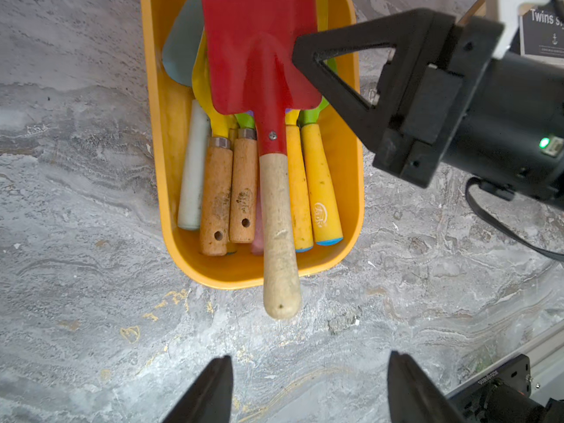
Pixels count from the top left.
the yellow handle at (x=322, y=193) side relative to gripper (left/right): right
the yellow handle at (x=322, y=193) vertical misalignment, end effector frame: down 23 mm
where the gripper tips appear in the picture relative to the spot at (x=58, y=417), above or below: above
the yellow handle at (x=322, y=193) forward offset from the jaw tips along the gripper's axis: 169 mm
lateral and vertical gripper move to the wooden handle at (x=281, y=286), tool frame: left 16 mm, down 23 mm
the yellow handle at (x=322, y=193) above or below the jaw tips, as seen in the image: above
